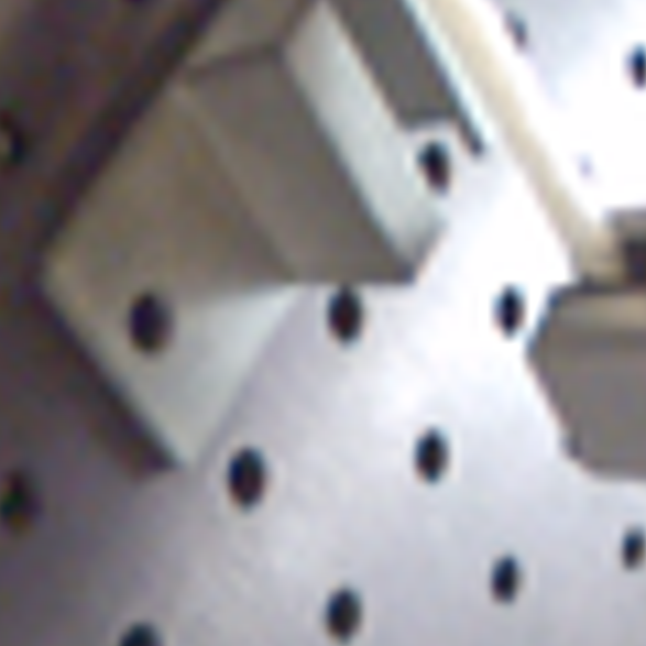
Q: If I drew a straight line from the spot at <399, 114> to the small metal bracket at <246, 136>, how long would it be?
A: About 3.0 cm.
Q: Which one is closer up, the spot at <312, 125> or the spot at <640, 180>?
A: The spot at <312, 125> is nearer.
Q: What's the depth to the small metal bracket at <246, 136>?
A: Maybe 14.8 cm.
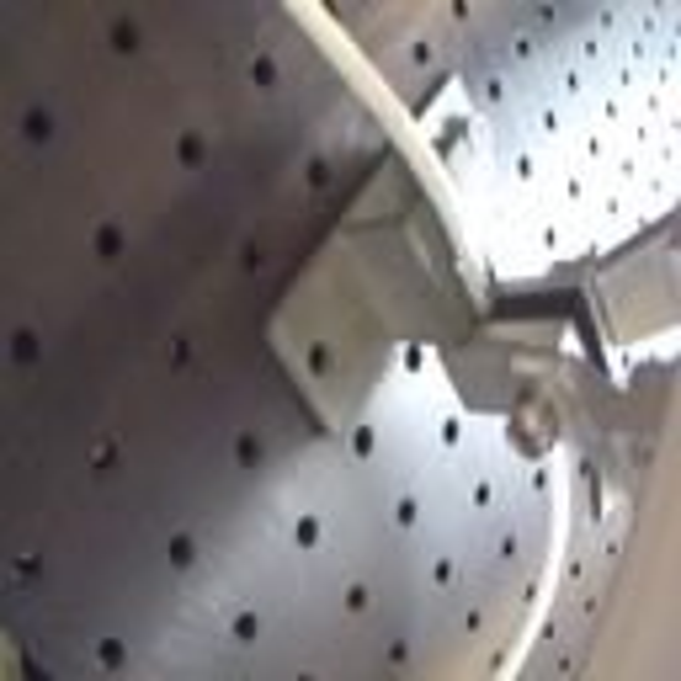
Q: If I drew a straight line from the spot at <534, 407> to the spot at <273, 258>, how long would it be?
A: About 6.7 cm.
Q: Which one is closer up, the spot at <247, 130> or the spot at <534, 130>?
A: The spot at <247, 130> is nearer.
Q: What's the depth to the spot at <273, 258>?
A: Maybe 13.4 cm.
